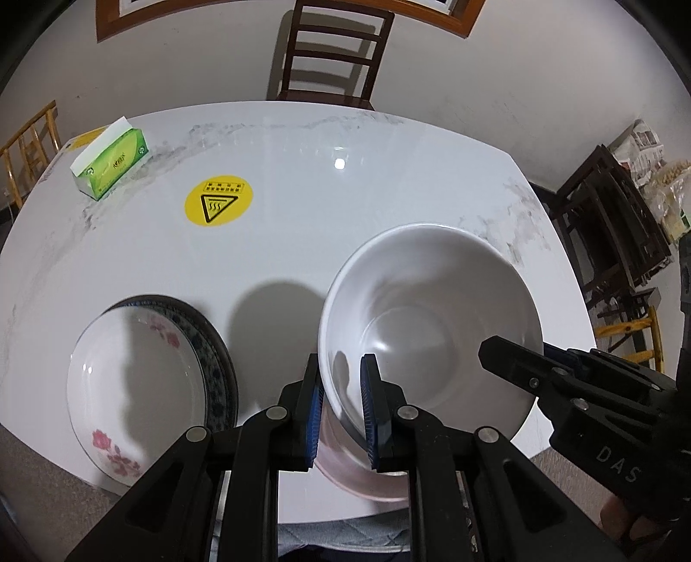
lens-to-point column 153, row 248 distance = 268 mm.
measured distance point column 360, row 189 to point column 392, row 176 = 74 mm.
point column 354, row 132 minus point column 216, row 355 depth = 230 mm.
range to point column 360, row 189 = 372 mm.
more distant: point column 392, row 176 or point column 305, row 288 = Point column 392, row 176.
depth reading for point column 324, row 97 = 792 mm.
